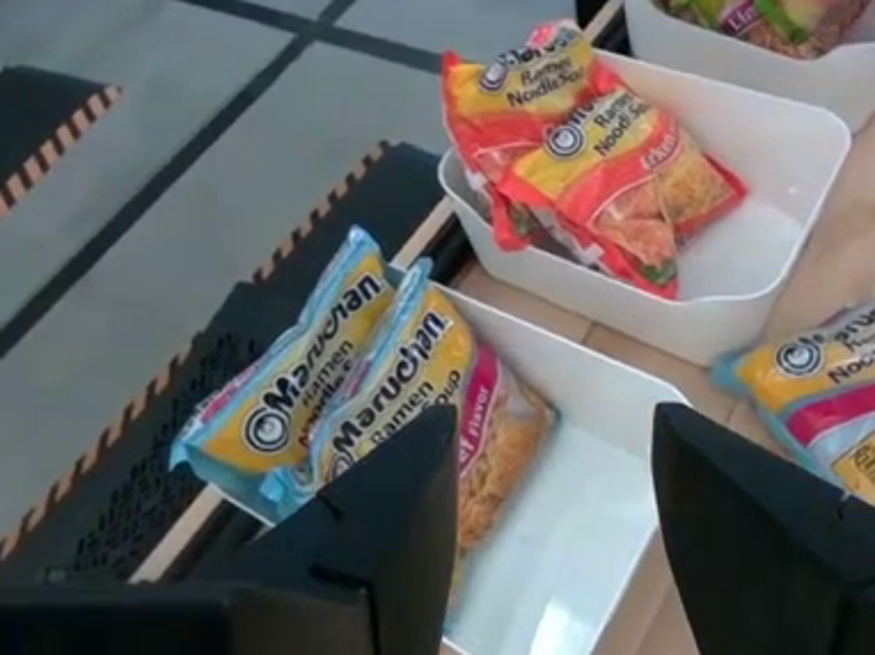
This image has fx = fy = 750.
### To bring the white tray seen at (782, 140) to the orange-red packet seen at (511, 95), should the robot move it toward the left or the right side of the image? Answer in JSON.
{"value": "left"}

### Which vertical direction in the frame moves the gripper away from the orange-red packet? Answer in JSON.
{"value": "down"}

